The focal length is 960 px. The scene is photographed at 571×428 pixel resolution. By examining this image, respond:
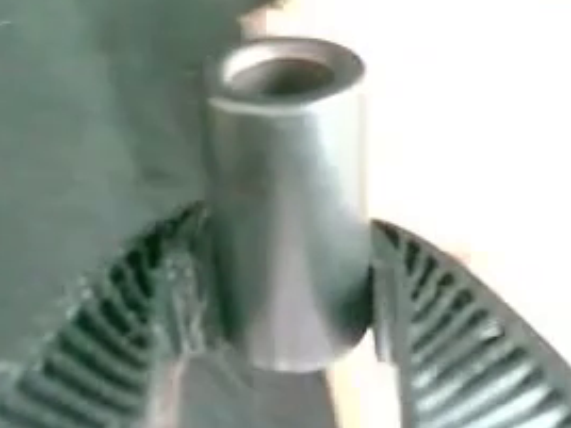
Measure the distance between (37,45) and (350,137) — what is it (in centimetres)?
12.8

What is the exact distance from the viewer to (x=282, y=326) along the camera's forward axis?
125 millimetres

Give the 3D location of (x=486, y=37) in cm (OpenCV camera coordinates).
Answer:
(5.3, -4.6, 24.6)

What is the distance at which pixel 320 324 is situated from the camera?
4.92 inches

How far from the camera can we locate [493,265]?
10.16 inches

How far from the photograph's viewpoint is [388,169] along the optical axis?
245mm

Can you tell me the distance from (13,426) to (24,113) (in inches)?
5.52

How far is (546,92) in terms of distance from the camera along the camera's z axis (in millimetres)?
252

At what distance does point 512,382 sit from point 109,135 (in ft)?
0.490

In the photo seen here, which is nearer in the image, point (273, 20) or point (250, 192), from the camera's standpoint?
point (250, 192)

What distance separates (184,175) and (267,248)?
12.0 centimetres

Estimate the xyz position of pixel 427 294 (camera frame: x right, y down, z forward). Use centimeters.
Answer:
(1.7, 1.0, 11.7)

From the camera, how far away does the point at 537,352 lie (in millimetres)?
105

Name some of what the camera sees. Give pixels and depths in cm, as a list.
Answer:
- upright sleeve [286, 165]: 11.3 cm

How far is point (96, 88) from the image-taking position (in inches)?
8.96

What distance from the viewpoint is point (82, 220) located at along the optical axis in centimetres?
23.3

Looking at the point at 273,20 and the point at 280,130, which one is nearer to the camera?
the point at 280,130

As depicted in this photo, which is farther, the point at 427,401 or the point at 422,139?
the point at 422,139
